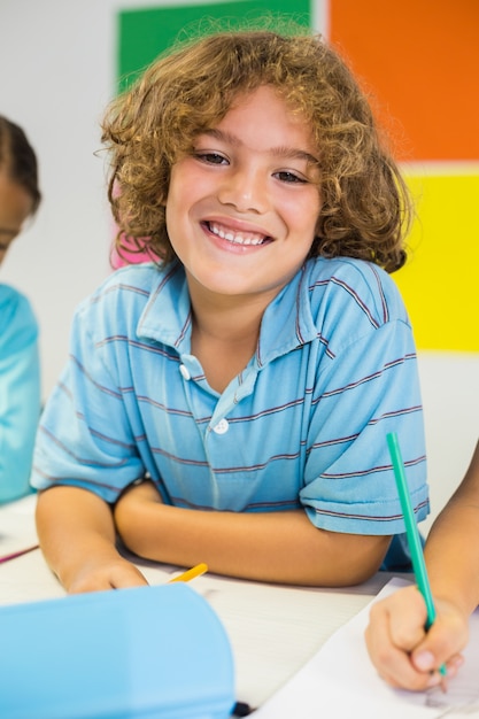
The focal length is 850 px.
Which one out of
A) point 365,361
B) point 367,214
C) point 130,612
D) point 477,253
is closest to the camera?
point 130,612

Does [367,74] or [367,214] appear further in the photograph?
[367,74]

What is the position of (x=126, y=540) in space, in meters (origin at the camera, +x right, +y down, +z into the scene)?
(-0.11, 0.17, 0.80)

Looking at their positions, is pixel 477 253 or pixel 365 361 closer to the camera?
pixel 365 361

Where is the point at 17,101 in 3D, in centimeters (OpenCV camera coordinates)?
(-42, -49, 163)

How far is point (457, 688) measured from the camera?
0.50 metres

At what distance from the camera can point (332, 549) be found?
2.39 feet

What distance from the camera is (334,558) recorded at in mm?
725

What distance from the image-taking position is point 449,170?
137 cm

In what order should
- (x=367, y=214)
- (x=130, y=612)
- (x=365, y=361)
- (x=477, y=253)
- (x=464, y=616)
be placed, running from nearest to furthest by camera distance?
(x=130, y=612)
(x=464, y=616)
(x=365, y=361)
(x=367, y=214)
(x=477, y=253)

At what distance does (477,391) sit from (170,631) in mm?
1032

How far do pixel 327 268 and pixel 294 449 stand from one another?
7.1 inches

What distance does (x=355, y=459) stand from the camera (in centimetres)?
74

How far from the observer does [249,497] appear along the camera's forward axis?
0.85 metres

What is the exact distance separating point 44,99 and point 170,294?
2.89 feet

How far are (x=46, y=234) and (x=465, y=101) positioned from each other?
0.80 m

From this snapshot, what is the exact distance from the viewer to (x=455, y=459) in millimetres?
1356

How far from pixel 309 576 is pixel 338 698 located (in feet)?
0.79

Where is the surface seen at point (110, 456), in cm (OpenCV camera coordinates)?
(-13, 10, 87)

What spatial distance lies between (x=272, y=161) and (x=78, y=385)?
0.31 meters

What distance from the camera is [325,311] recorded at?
0.80 m

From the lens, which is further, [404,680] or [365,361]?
[365,361]

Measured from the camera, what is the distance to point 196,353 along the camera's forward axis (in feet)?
2.88
